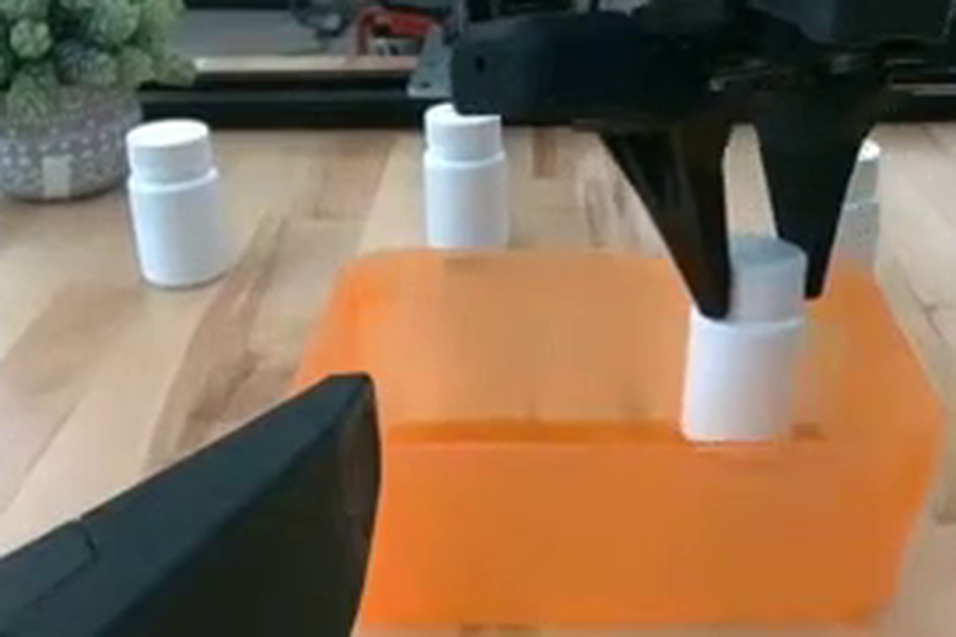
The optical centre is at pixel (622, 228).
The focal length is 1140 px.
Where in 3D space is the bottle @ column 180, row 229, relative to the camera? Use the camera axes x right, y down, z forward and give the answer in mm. [-215, 1, 550]
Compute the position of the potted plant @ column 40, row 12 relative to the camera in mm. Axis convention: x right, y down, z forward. [-312, -115, 604]
